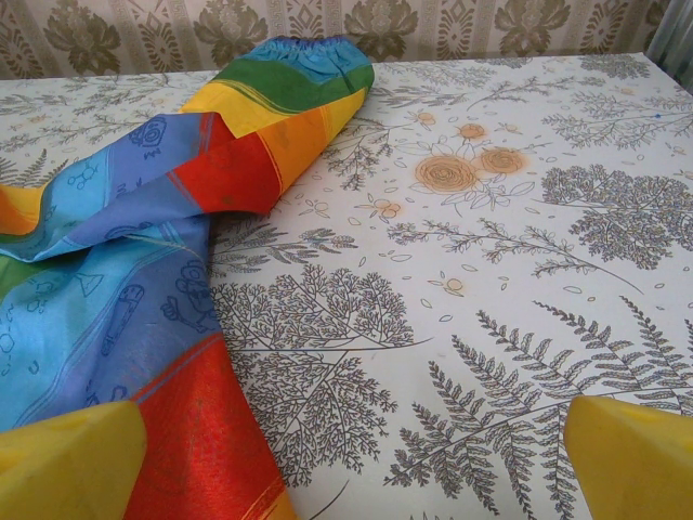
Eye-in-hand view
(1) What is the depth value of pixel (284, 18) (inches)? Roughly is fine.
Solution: The camera is 15 inches from pixel (284, 18).
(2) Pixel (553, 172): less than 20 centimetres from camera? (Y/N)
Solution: N.
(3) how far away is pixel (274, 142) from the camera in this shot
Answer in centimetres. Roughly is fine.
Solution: 23 centimetres, roughly.
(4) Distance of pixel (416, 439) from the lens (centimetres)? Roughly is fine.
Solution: Roughly 17 centimetres.
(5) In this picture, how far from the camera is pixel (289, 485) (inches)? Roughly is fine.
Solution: Roughly 6 inches from the viewpoint.
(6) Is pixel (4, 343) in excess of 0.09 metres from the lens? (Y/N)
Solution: Y.
